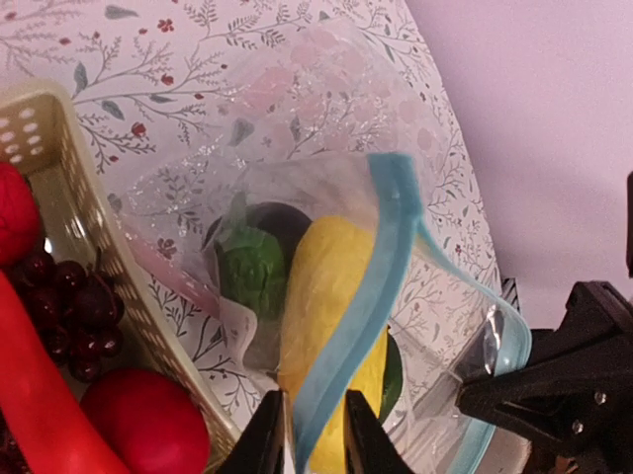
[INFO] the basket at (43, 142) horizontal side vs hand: left
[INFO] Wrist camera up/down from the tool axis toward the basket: up
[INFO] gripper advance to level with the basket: 9.9 centimetres
